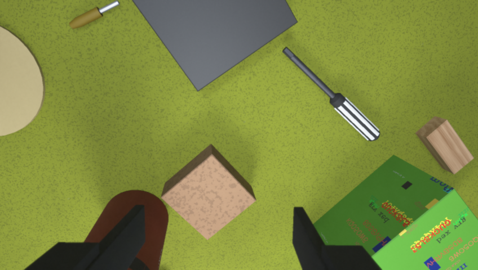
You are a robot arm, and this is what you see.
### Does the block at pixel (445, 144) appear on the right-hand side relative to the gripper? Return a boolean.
true

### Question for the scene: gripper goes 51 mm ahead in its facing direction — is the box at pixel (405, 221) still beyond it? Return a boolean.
true

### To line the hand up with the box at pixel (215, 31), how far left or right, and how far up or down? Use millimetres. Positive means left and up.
(8, 126)

